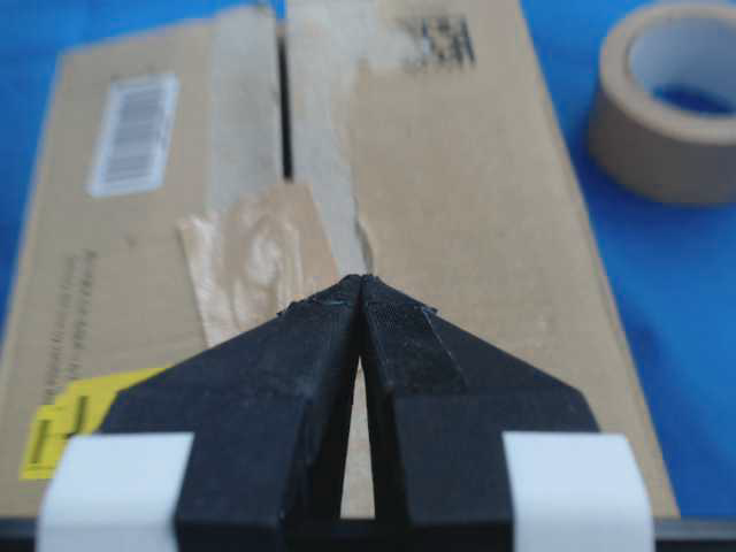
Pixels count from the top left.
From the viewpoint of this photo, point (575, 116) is 41.3 cm away.
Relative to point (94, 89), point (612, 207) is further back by 7.9 cm.
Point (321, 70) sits 29.2 cm from the camera.
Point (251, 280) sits 23.8 cm from the camera.
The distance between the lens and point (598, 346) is 21.4 cm.
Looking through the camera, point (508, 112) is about 27.0 cm away.
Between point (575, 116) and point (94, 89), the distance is 25.7 cm.
